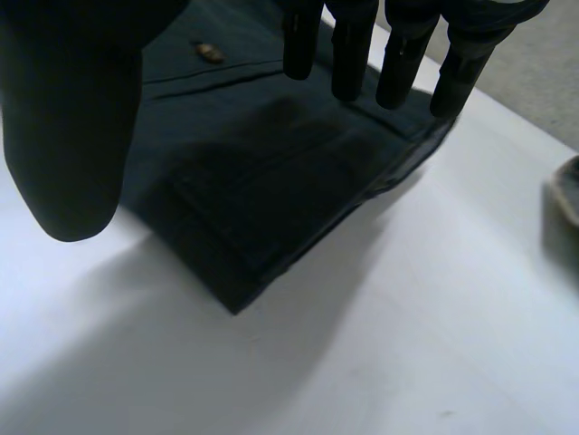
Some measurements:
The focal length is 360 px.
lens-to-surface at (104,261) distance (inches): 6
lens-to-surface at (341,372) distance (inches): 6
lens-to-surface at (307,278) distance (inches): 7
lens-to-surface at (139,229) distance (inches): 6
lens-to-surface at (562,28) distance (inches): 20
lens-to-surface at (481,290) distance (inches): 9
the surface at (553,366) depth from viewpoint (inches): 8
